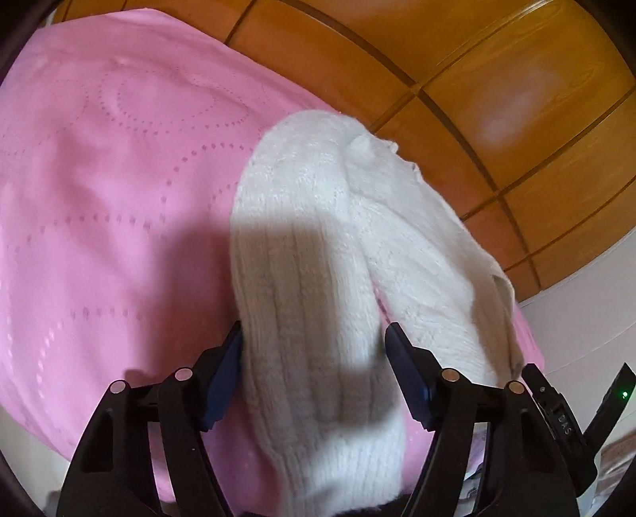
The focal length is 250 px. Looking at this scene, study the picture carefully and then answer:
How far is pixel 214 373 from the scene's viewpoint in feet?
0.236

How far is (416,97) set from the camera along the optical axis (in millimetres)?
430

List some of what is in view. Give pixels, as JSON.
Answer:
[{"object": "sweater", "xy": [397, 222]}, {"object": "pink bedspread", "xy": [99, 198]}]

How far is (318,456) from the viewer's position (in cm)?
8.5

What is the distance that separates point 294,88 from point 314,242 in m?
0.404

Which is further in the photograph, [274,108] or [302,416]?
[274,108]

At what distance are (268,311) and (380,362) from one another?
5.9 cm

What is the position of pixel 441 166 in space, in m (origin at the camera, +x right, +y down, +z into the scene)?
(0.330, -0.266, 0.564)

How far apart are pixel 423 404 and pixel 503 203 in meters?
0.811

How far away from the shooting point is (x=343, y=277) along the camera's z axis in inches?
4.84

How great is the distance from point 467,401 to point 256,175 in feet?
0.561

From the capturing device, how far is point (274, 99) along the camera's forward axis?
0.290 meters

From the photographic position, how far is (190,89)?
185 millimetres

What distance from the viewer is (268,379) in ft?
0.321

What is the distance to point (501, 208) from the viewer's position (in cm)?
62.0

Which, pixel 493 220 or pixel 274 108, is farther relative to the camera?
pixel 493 220

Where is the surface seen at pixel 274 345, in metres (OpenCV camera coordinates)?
(-0.020, 0.036, 0.106)
